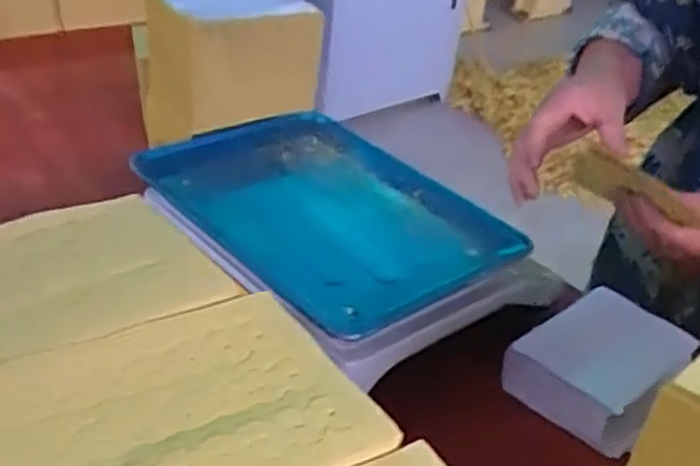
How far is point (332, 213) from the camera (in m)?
0.705
